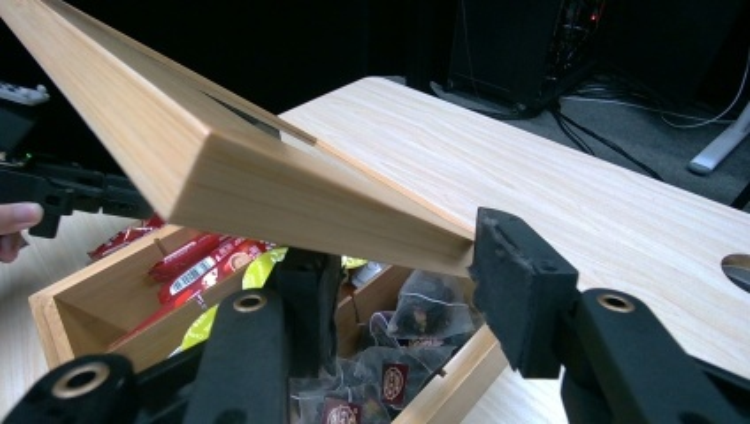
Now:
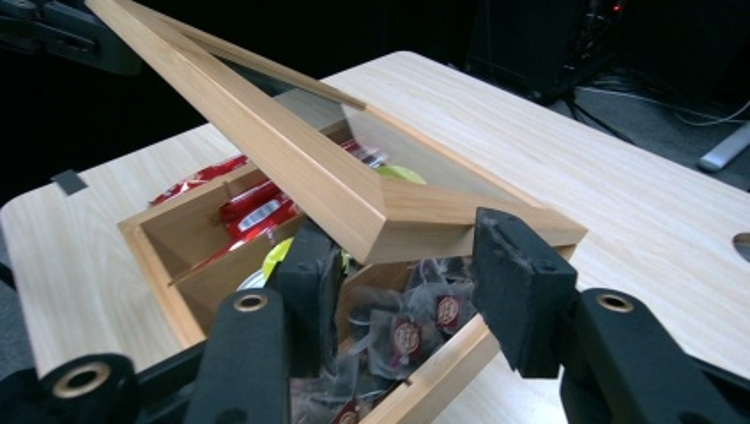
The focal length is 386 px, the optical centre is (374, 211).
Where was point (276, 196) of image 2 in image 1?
[213, 252]
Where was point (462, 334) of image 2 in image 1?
[405, 417]
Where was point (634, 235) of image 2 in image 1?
[614, 265]
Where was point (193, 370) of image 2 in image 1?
on the gripper
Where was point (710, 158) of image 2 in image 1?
[700, 160]
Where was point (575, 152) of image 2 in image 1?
[549, 174]
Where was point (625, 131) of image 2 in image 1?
[612, 138]
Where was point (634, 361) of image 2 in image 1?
on the gripper
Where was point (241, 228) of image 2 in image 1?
[172, 292]
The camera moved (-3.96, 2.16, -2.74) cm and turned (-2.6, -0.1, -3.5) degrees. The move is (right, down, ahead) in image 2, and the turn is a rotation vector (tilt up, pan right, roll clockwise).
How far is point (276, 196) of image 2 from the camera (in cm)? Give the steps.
Same point in image 1: (213, 252)
Lens distortion: small
Corrected for the turn = (213, 252) rotated by (2.6, 0.1, 3.5) degrees = (213, 225)
Disparity in x = 213 − 276 = -63 px
Pixels from centre = 213 − 374 = -161 px
Depth = (focal length × move right − pixels from centre × move ahead) / disparity = (386 × (-3.96) − (-161) × (-2.74)) / (-63) = (-1528.56 − 441.14) / (-63) = -1969.7 / (-63) = 31.3 cm
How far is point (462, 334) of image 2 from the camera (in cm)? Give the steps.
Same point in image 1: (405, 417)
Lens distortion: small
Corrected for the turn = (405, 417) rotated by (2.6, 0.1, 3.5) degrees = (393, 397)
Disparity in x = 393 − 462 = -69 px
Pixels from centre = 393 − 374 = 19 px
Depth = (focal length × move right − pixels from centre × move ahead) / disparity = (386 × (-3.96) − 19 × (-2.74)) / (-69) = (-1528.56 − (-52.06)) / (-69) = -1476.5 / (-69) = 21.4 cm
